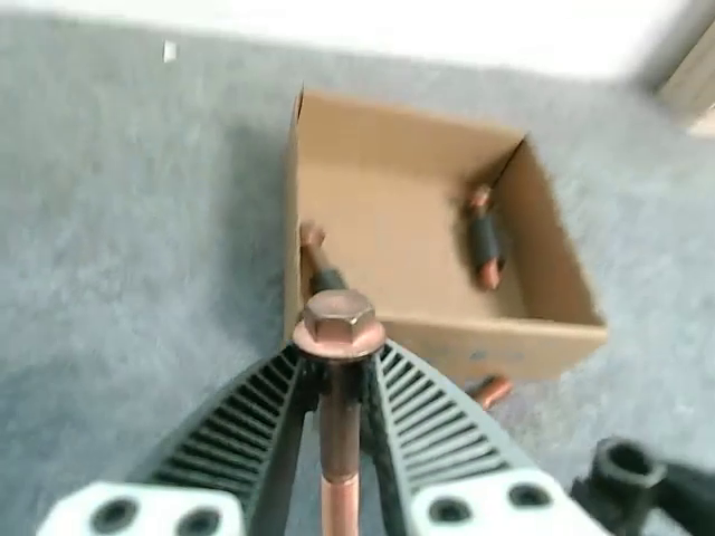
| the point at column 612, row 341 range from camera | 316 millimeters |
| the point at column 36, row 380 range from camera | 214 millimeters |
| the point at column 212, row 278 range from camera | 267 millimeters |
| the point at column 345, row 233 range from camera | 308 millimeters |
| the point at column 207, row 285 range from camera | 263 millimeters |
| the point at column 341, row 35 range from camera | 422 millimeters |
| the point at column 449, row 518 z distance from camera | 72 millimeters |
